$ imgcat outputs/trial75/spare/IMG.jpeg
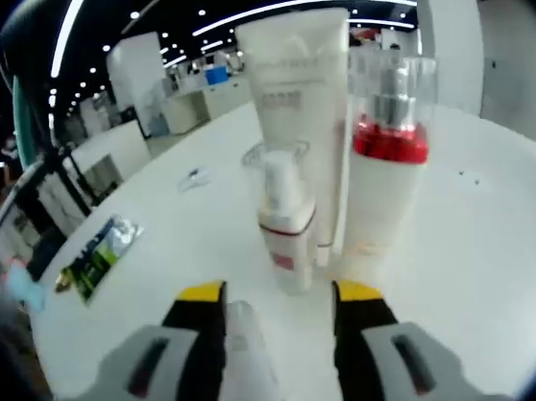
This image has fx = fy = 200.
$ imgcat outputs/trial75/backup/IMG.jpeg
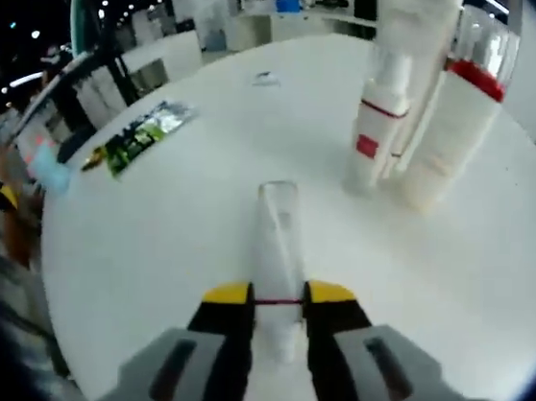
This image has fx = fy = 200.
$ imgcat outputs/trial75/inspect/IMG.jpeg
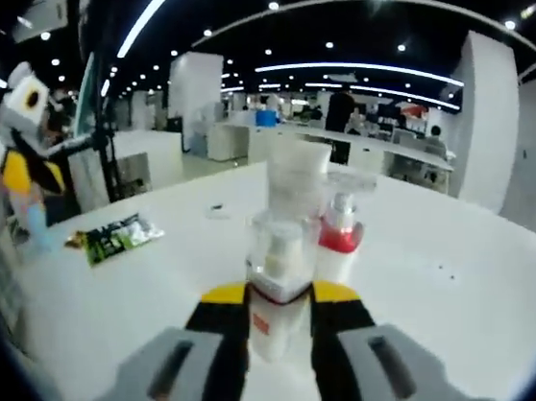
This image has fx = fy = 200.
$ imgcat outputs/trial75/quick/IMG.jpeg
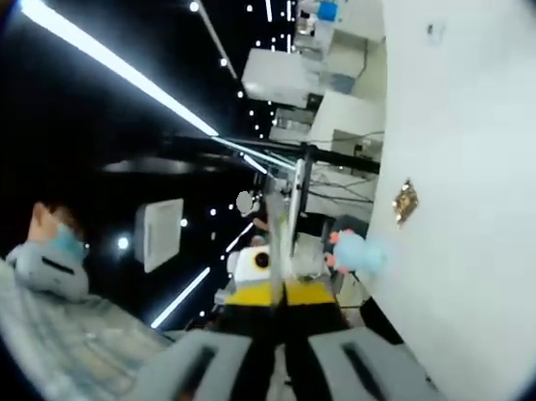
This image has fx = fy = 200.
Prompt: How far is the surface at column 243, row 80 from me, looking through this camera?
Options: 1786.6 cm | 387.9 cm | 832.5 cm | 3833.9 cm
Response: 387.9 cm

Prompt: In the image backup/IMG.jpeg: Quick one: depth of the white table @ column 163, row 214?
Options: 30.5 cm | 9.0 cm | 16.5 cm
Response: 16.5 cm

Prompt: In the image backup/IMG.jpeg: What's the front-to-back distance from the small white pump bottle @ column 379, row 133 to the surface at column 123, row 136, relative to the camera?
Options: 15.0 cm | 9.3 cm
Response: 15.0 cm

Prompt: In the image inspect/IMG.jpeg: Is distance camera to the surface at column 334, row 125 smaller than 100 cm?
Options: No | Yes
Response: No

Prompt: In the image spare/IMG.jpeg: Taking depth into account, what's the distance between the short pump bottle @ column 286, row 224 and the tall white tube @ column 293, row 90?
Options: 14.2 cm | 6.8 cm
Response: 6.8 cm

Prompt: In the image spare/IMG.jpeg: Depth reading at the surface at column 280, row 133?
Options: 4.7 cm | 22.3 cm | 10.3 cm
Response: 10.3 cm

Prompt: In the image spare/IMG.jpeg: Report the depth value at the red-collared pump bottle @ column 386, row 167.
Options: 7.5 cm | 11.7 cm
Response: 7.5 cm

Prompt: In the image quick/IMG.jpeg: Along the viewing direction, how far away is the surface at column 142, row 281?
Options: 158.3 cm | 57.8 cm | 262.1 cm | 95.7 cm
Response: 262.1 cm

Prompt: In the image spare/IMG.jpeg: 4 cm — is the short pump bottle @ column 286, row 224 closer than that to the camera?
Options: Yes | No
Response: No

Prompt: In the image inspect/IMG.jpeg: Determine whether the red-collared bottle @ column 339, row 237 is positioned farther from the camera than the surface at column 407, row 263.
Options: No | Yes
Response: No

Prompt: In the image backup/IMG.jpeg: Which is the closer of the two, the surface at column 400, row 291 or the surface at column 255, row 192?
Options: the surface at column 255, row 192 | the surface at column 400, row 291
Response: the surface at column 400, row 291

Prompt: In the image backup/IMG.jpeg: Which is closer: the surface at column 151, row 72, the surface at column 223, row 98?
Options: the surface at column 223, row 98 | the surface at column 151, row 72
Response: the surface at column 223, row 98

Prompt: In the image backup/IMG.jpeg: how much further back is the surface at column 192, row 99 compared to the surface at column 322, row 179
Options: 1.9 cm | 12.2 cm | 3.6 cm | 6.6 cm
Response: 12.2 cm

